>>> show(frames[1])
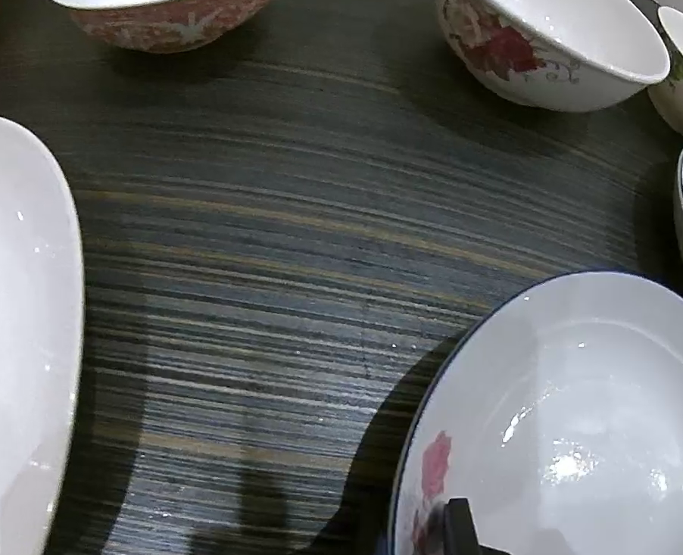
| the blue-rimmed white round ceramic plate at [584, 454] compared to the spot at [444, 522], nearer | spot at [444, 522] |
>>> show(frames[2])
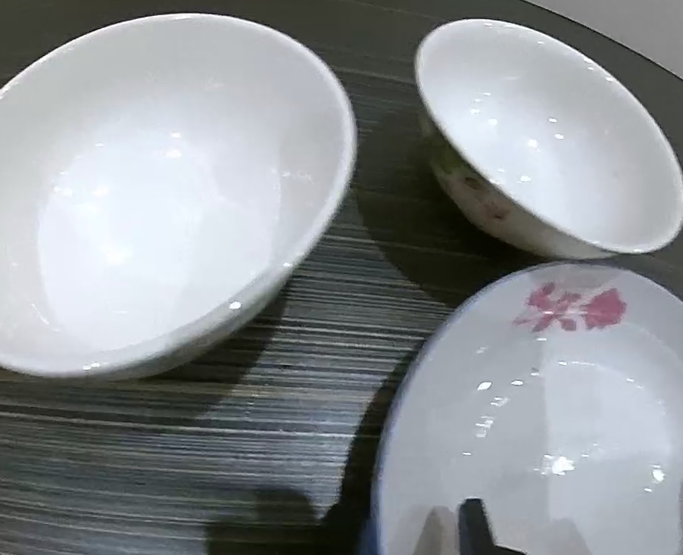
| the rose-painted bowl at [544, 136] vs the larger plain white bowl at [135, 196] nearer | larger plain white bowl |
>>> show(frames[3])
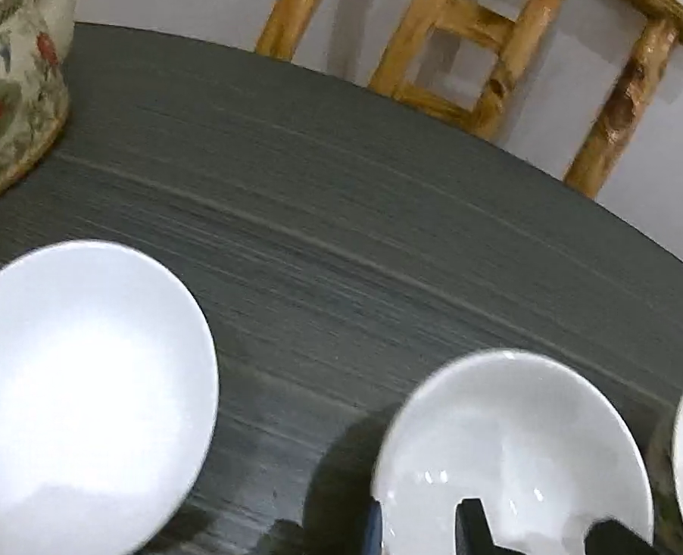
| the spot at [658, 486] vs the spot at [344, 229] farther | spot at [344, 229] |
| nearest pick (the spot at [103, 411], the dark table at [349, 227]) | spot at [103, 411] |
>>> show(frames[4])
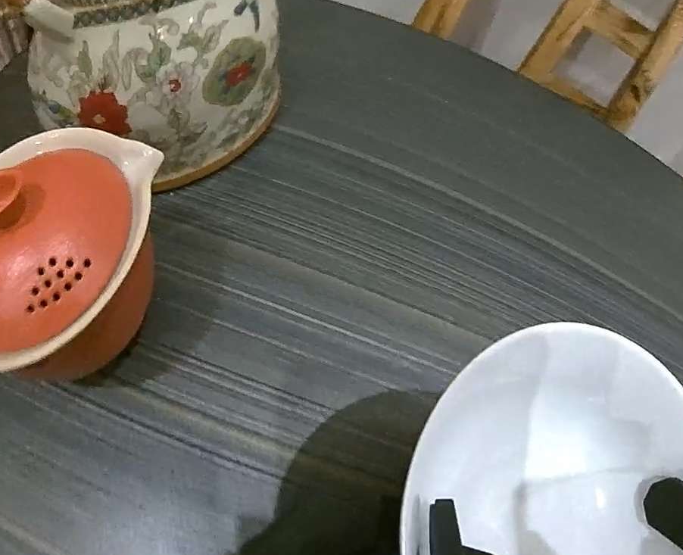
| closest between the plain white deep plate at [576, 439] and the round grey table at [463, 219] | plain white deep plate |
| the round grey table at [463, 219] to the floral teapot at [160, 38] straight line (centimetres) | 17.4 |
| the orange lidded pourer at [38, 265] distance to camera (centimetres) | 11.7 |
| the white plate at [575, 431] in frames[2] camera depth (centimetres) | 14.9 |
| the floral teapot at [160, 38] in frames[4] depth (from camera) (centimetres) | 15.8 |
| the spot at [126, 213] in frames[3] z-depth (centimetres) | 23.0 |
